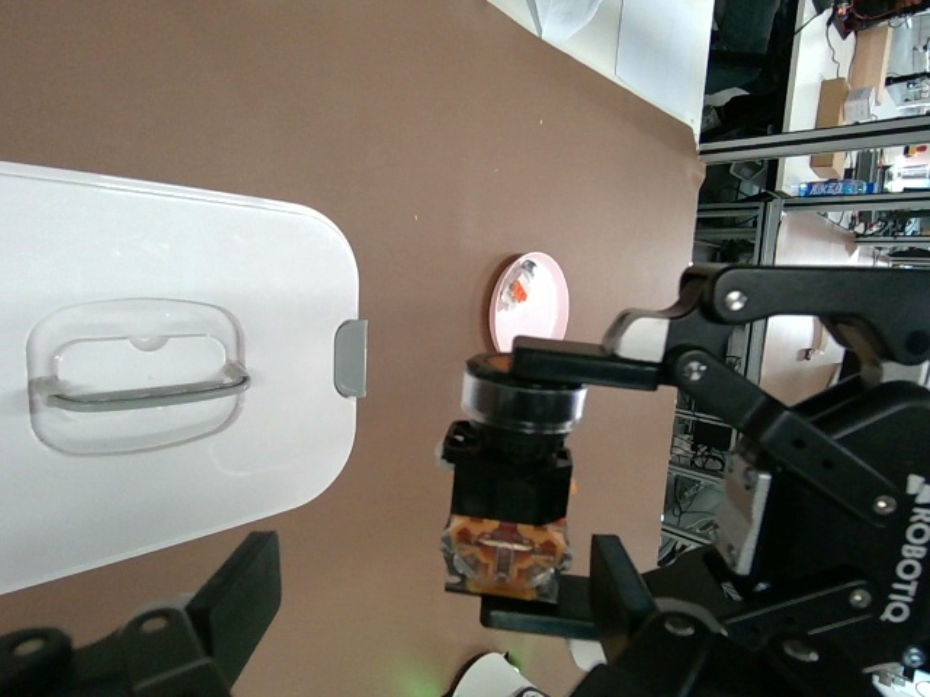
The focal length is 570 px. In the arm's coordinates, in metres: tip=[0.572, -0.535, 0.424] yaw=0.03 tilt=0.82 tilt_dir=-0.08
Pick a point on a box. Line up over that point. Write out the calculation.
Box: at (146, 291)
Where the gripper would land: (434, 567)
Gap right in the picture ≈ 0.014 m, after correcting for the viewing angle (in raw pixels, the point is left of the landing spot)
Gap up in the picture ≈ 0.074 m
Picture right, in the arm's axes = (cos(yaw), sin(yaw)) = (cos(0.03), sin(0.03)) = (1.000, 0.030)
Picture up, in the arm's axes = (-sin(yaw), cos(yaw)) = (-0.030, 1.000)
Move = gap right × picture right + gap up × picture up = 0.014 × (1.000, 0.030) + 0.074 × (-0.030, 1.000) = (0.012, 0.074) m
New position = tip + move = (0.572, -0.535) + (0.012, 0.074) = (0.584, -0.461) m
Length of the move = √(0.012² + 0.074²) = 0.075 m
Lined up before moving (within 0.02 m)? 0.075 ≥ 0.02, so no
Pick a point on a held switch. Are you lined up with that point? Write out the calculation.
Held switch: at (506, 501)
Where the gripper would land: (434, 567)
Gap right in the picture ≈ 0.002 m
Gap up in the picture ≈ 0.028 m
Picture right, in the arm's axes = (cos(yaw), sin(yaw)) = (cos(0.03), sin(0.03)) = (1.000, 0.030)
Picture up, in the arm's axes = (-sin(yaw), cos(yaw)) = (-0.030, 1.000)
Move = gap right × picture right + gap up × picture up = 0.002 × (1.000, 0.030) + 0.028 × (-0.030, 1.000) = (0.001, 0.028) m
New position = tip + move = (0.572, -0.535) + (0.001, 0.028) = (0.573, -0.507) m
Length of the move = √(0.001² + 0.028²) = 0.028 m
Lined up (within 0.02 m)? 0.028 ≥ 0.02, so no
